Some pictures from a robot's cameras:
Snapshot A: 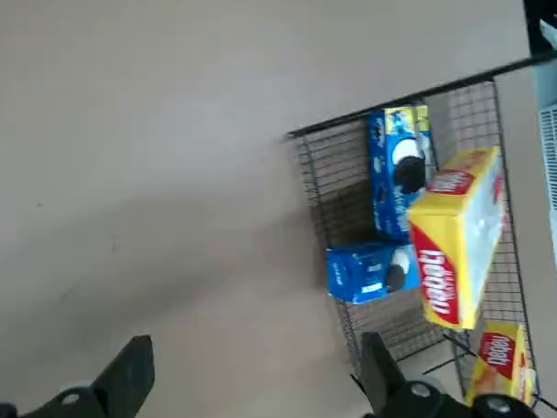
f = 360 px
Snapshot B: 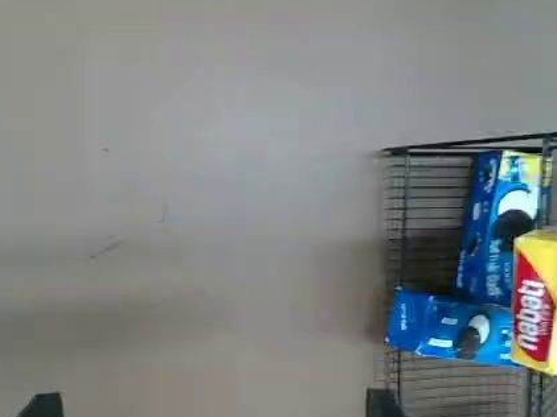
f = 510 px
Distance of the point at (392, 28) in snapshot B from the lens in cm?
61.7 cm
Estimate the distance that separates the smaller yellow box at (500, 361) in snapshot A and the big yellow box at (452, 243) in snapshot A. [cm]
21.5 cm
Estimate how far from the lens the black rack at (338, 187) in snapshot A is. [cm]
51.6 cm
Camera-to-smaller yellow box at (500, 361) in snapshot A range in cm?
35.9 cm
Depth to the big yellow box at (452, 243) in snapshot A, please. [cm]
23.4 cm
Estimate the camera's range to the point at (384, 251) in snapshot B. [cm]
63.3 cm
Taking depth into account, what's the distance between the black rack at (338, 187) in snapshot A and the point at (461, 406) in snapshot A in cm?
43.0 cm
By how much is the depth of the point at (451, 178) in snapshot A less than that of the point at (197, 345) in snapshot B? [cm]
30.3 cm
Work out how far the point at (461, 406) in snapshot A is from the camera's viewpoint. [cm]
9.7 cm
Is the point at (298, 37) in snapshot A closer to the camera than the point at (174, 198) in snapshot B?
Yes
